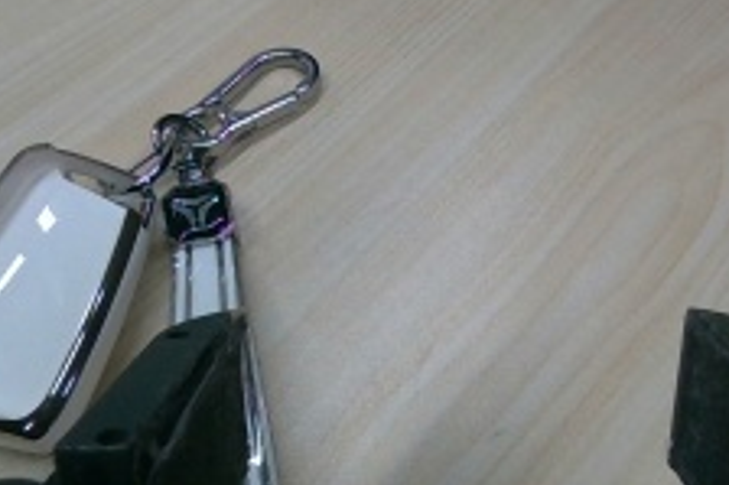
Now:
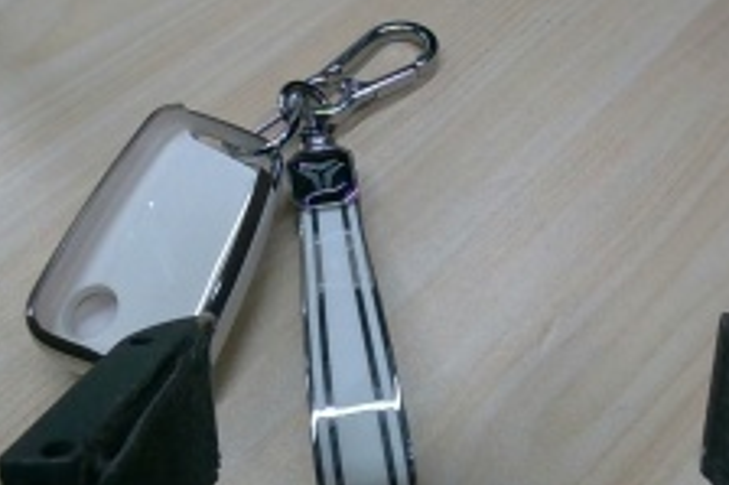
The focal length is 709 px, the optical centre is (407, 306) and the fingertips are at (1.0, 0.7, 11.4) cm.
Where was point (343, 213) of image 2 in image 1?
[218, 249]
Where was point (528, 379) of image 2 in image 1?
[407, 408]
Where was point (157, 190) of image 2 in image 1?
[26, 233]
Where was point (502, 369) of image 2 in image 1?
[381, 400]
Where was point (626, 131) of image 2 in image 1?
[508, 151]
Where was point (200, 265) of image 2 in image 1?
[70, 310]
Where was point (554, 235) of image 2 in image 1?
[436, 259]
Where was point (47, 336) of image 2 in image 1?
out of view
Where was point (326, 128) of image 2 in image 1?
[204, 161]
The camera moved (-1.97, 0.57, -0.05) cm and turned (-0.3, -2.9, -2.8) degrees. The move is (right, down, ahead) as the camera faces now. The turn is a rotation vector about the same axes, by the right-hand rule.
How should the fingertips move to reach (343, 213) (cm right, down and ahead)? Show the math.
In image 1: (218, 249)
Lens distortion: small
With the camera's turn undone = (218, 249) rotated by (0.3, 2.9, 2.8) degrees = (259, 238)
Disparity in x = 259 - 343 = -84 px
Pixels from centre = 259 - 407 = -148 px
Depth = (focal length · move right - pixels from centre · move ahead) / disparity = (709 · (-1.97) - (-148) · (-0.05)) / (-84) = (-1396.73 - 7.4) / (-84) = -1404.13 / (-84) = 16.7 cm
Right of the camera = (x - centre x) · depth / focal length = (343 - 407) · 16.7 / 709 = -1.5 cm
Down from the camera = (y - centre y) · depth / focal length = (213 - 306) · 16.7 / 709 = -2.2 cm
From the fingertips = (right, down, depth) - fingertips = (-1.5, -2.2, 16.7) - (1.0, 0.7, 11.4) = (-2.5, -2.9, 5.3) cm
Between the fingers? no
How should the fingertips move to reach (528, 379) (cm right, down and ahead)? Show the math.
In image 1: (407, 408)
Lens distortion: small
With the camera's turn undone = (407, 408) rotated by (0.3, 2.9, 2.8) degrees = (438, 405)
Disparity in x = 438 - 528 = -90 px
Pixels from centre = 438 - 407 = 31 px
Depth = (focal length · move right - pixels from centre · move ahead) / disparity = (709 · (-1.97) - 31 · (-0.05)) / (-90) = (-1396.73 - (-1.55)) / (-90) = -1395.18 / (-90) = 15.5 cm
Right of the camera = (x - centre x) · depth / focal length = (528 - 407) · 15.5 / 709 = 2.6 cm
Down from the camera = (y - centre y) · depth / focal length = (379 - 306) · 15.5 / 709 = 1.6 cm
From the fingertips = (right, down, depth) - fingertips = (2.6, 1.6, 15.5) - (1.0, 0.7, 11.4) = (1.6, 0.9, 4.1) cm
Between the fingers? no
